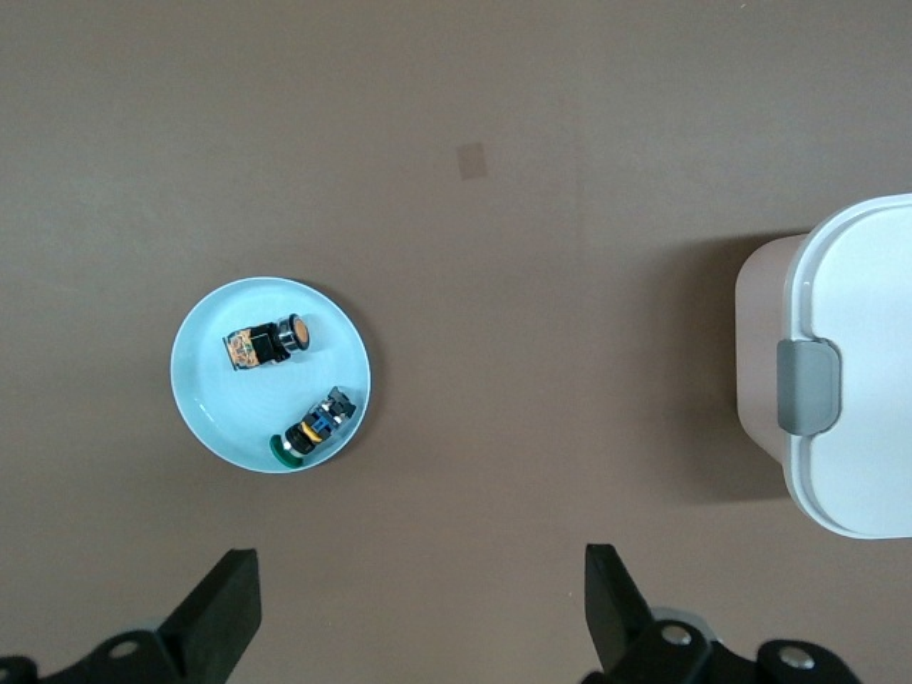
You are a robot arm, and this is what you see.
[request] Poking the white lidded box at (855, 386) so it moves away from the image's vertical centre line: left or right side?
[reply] left
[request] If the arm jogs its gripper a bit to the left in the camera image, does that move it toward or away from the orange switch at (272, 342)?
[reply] toward
